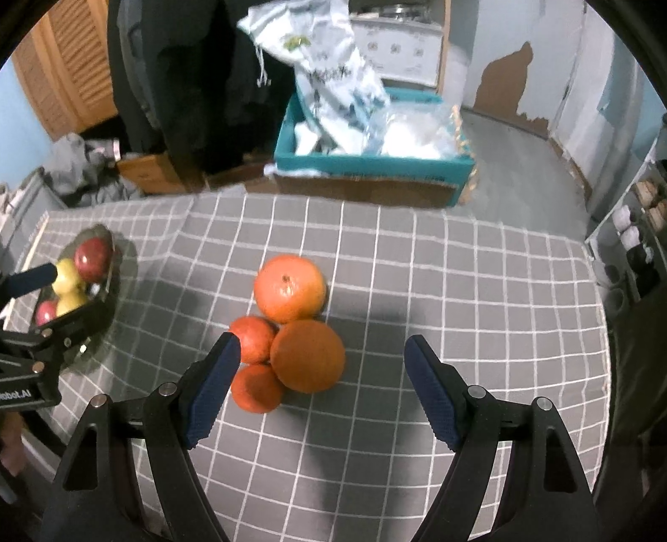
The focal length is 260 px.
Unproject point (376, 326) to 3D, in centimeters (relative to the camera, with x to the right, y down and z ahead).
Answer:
(4.3, 5.5, 25.3)

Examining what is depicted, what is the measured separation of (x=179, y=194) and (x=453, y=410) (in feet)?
3.350

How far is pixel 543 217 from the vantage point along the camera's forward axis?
787mm

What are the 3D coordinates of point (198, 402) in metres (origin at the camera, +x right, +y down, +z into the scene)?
(-0.042, 0.041, 0.066)

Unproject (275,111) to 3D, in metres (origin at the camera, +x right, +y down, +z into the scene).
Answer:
(-0.123, -0.351, 0.485)

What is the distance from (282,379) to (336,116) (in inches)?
17.47

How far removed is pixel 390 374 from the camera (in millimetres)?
231

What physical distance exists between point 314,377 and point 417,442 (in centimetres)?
12.1

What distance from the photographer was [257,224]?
0.298 m

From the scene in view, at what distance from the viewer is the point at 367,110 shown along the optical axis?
0.418 m

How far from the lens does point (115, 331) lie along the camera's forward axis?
239mm

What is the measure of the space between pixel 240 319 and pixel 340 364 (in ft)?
0.316

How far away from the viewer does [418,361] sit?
3.78 inches

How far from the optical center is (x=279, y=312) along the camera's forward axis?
21.8 centimetres

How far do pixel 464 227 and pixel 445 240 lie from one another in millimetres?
31

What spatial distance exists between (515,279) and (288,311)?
26.3cm

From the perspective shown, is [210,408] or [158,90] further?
[158,90]

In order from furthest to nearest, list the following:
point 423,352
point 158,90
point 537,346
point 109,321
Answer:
1. point 158,90
2. point 109,321
3. point 537,346
4. point 423,352

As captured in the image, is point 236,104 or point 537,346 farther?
point 236,104

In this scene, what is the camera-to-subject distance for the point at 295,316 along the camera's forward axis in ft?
0.721

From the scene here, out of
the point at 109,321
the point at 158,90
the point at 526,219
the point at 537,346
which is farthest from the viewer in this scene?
the point at 526,219

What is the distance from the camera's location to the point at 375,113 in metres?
0.431

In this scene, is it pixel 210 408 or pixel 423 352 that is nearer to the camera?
pixel 210 408
